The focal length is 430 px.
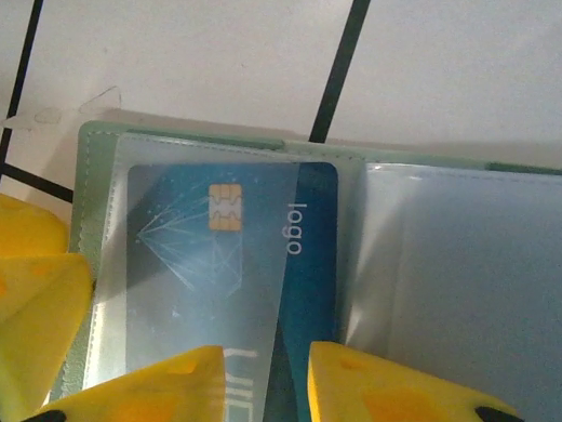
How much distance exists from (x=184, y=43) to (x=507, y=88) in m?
0.079

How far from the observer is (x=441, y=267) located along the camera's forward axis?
0.283 ft

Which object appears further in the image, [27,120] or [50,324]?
[27,120]

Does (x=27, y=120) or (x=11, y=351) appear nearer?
(x=11, y=351)

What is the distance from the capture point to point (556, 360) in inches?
3.14

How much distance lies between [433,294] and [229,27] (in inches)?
3.16

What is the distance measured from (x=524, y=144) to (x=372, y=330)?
4.9cm

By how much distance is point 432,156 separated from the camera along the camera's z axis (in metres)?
0.094

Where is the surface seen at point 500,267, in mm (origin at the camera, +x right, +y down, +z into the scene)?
(42, 11, 83)

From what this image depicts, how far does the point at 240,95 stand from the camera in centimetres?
10.8

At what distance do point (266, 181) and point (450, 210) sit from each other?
1.54 inches

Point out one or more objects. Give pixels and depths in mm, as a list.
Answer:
- pocketed blue credit card (202, 271): 103 mm
- card holder (473, 292): 85 mm

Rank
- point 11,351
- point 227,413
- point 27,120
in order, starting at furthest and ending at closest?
1. point 27,120
2. point 227,413
3. point 11,351

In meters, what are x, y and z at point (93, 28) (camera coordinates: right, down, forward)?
(-0.055, -0.054, 0.122)

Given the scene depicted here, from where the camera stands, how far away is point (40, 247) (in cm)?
11.9

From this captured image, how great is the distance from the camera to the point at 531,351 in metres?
0.082

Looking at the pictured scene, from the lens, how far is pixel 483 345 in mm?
85

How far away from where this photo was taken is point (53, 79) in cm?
12.7
